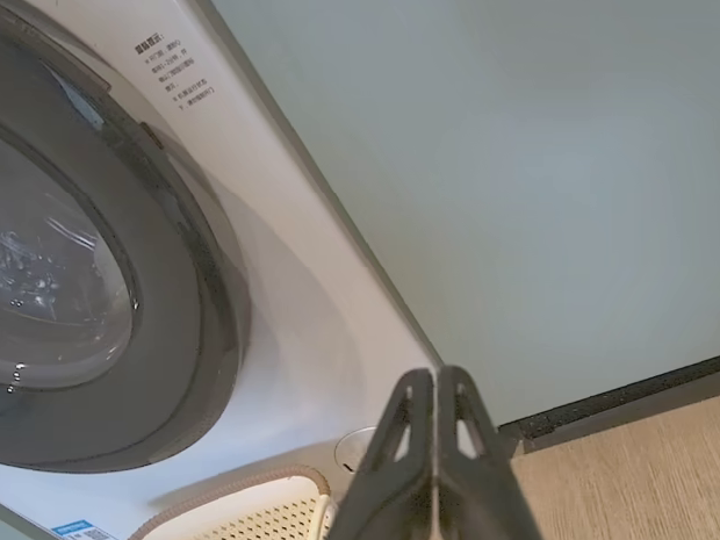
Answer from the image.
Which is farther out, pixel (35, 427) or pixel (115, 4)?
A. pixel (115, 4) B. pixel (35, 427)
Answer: B.
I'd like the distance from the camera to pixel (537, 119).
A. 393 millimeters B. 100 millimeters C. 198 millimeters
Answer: A.
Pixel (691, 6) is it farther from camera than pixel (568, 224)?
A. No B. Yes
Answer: A.
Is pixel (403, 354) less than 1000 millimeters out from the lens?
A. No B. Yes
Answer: B.
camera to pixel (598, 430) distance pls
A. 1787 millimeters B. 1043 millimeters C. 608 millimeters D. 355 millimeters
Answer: C.
